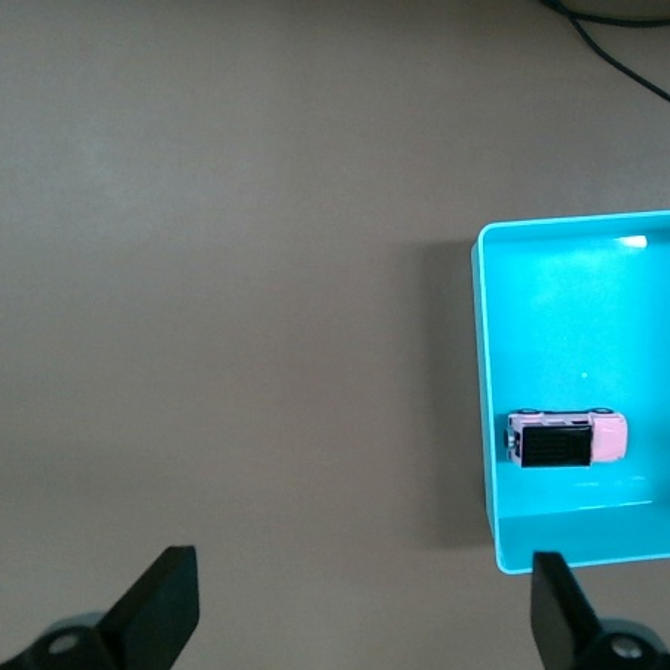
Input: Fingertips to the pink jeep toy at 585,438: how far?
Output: My estimate: 17.5in.
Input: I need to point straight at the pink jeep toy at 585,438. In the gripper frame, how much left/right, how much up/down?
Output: The gripper should go 7.6in to the right and 2.7in down.
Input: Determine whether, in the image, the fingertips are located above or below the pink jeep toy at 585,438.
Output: In the image, the fingertips are below the pink jeep toy at 585,438.
